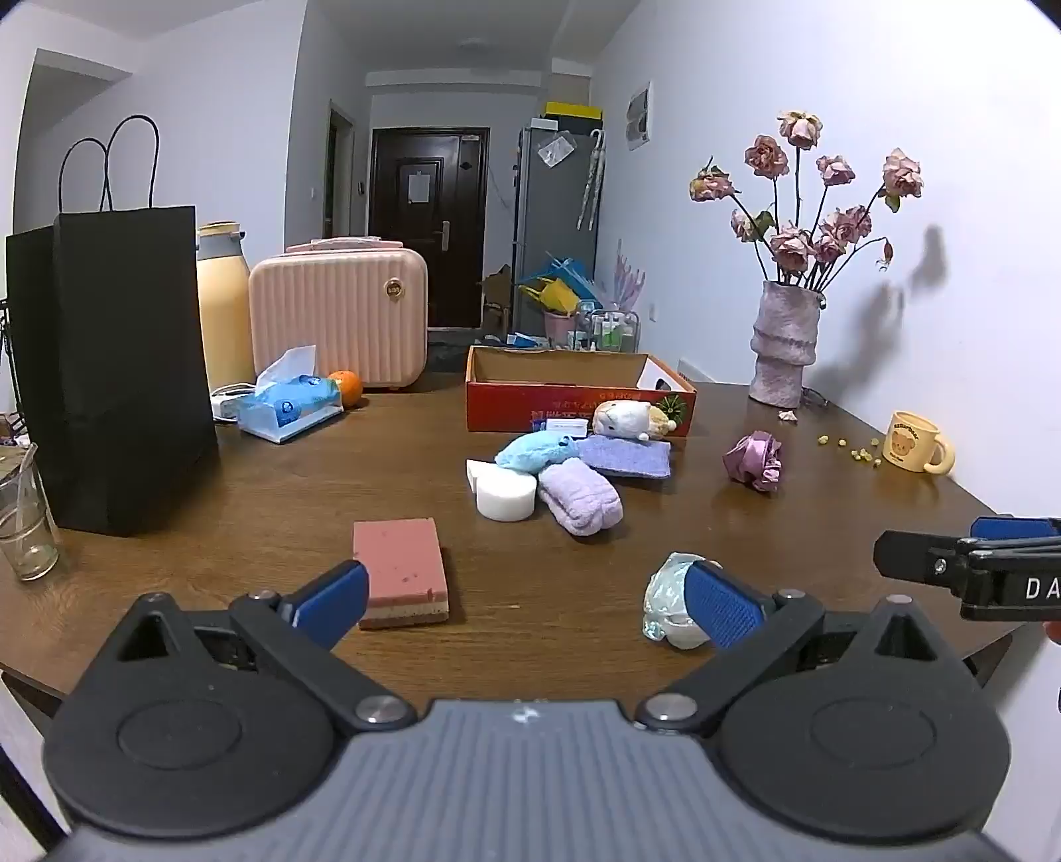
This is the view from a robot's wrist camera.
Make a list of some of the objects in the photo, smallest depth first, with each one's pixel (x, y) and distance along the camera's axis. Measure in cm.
1. crumpled white plastic bag: [666, 616]; 31.8 cm
2. red notebook: [402, 560]; 36.5 cm
3. purple towel: [579, 498]; 44.9 cm
4. blue tissue pack: [530, 453]; 50.2 cm
5. purple towel: [606, 455]; 56.6 cm
6. blue tissue pack: [280, 412]; 59.6 cm
7. yellow mug: [911, 442]; 63.1 cm
8. red cardboard box: [507, 390]; 66.0 cm
9. pink suitcase: [362, 302]; 74.5 cm
10. white flower vase: [784, 338]; 82.9 cm

